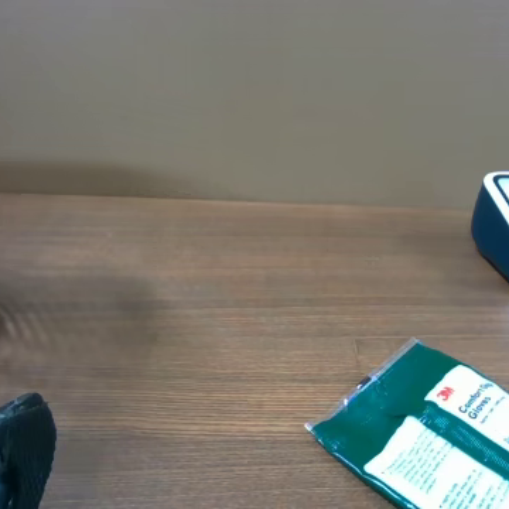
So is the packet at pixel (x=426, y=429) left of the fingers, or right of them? From what I can see, right.
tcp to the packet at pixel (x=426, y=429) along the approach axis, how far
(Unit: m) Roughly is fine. 0.15 metres.
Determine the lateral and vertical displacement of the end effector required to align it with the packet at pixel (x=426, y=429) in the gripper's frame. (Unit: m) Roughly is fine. The gripper should go 0.09 metres to the right and 0.16 metres down.
